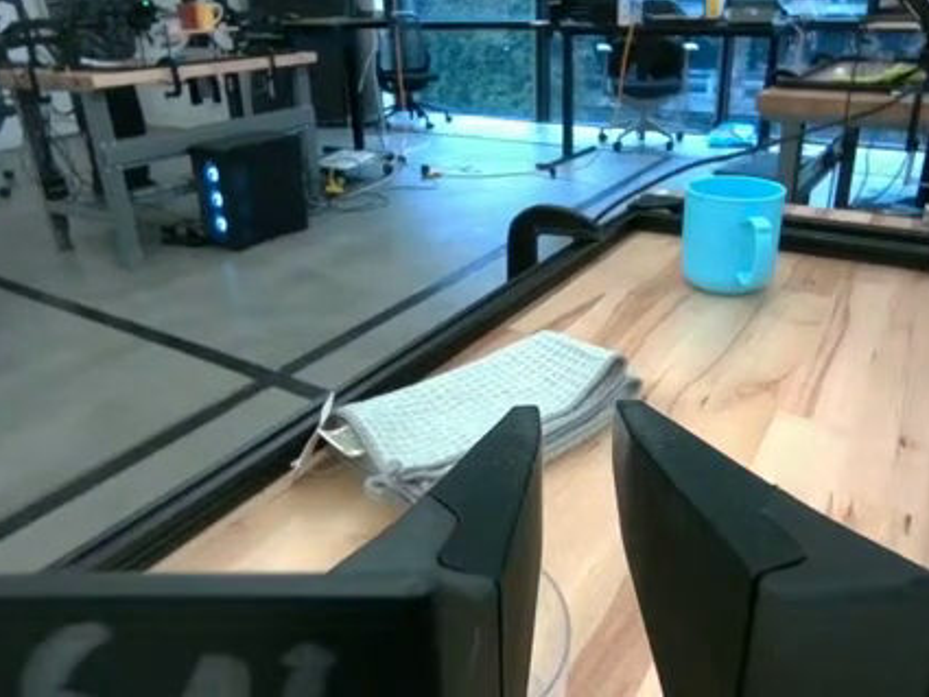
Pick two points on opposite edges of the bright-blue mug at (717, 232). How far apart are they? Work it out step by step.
Real span ≈ 8.0 cm
Endpoints: (683, 228), (778, 240)
Apparent span = sqrt((778 - 683)^2 + (240 - 228)^2) = 96 px
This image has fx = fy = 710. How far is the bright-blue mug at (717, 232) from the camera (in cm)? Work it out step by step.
Depth = focal length * real span / apparent span = 710 * 8.0 / 96 = 59.2 cm
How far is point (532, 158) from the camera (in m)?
5.056
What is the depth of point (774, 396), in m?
0.474
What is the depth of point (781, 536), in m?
0.064
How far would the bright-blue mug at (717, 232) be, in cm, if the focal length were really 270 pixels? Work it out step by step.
Depth = focal length * real span / apparent span = 270 * 8.0 / 96 = 22.5 cm
